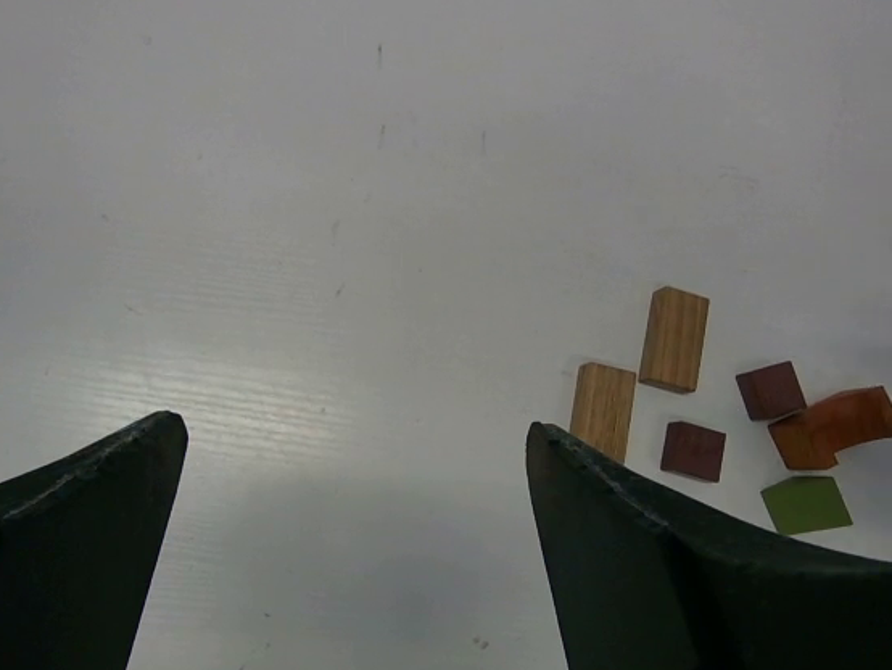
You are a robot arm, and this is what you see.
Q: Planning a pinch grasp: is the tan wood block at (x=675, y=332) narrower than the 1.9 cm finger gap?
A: Nope.
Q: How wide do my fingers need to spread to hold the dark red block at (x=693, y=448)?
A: About 3 cm.
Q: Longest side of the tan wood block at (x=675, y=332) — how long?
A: About 6 cm.
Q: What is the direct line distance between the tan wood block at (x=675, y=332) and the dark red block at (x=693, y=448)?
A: About 7 cm.
